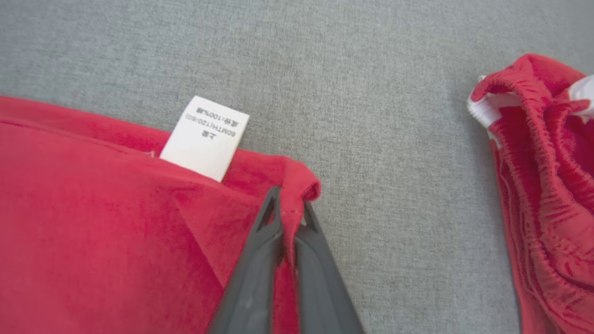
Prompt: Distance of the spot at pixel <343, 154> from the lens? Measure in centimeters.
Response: Close to 12.5 cm.

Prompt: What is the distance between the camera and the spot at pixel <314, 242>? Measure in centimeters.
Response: Close to 7.2 cm.

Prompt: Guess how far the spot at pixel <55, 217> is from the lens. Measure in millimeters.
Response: Roughly 98 mm from the viewpoint.

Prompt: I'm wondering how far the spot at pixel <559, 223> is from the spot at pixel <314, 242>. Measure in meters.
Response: About 0.101 m, straight-line.

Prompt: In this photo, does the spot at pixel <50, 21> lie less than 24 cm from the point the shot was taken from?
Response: yes

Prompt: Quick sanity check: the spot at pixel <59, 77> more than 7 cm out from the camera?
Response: yes

